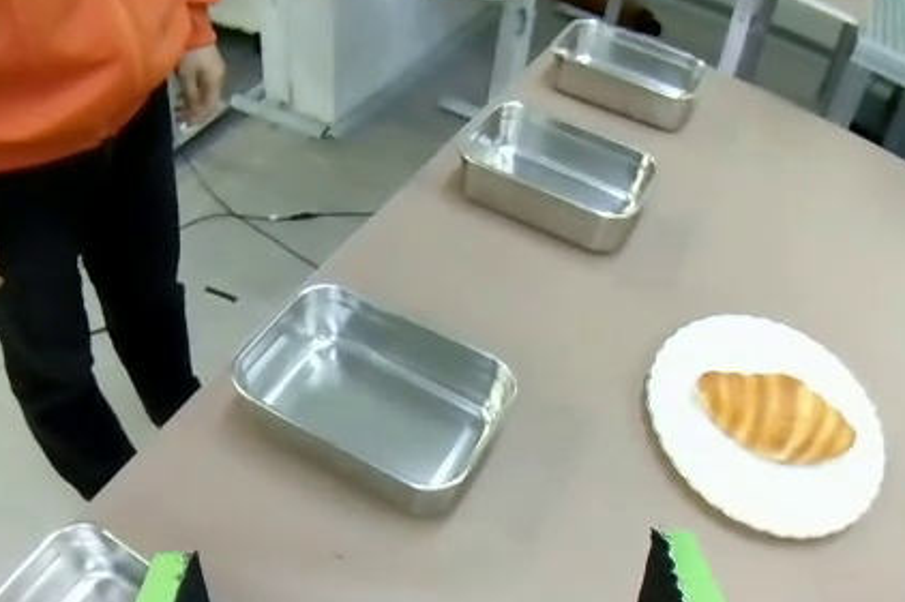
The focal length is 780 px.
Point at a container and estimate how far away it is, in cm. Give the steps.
Position in the image: (528, 146)
Opposite edges: (466, 140), (639, 211)
Size in pixels = √((639 − 466)² + (211 − 140)²) = 187 px
Actual size ≈ 18.9 cm
Distance from the camera = focal length × actual size / size in pixels = 780 × 18.9 / 187 = 78.8 cm
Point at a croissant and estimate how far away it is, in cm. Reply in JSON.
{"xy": [770, 414], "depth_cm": 55.6}
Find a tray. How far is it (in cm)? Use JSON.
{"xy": [395, 403], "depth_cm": 58.7}
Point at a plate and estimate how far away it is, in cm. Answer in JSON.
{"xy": [781, 500], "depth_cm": 53.3}
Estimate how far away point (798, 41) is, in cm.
293.2
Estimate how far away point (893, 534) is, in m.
0.526
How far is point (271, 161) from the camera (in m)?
2.215
